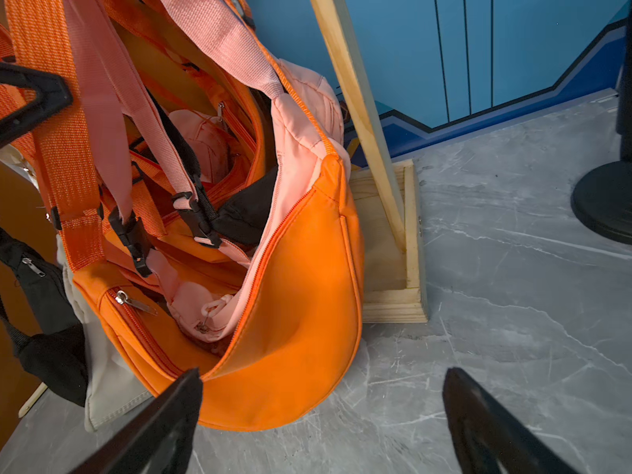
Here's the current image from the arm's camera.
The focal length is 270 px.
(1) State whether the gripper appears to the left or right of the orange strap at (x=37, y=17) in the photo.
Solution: right
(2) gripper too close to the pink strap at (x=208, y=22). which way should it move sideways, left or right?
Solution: right
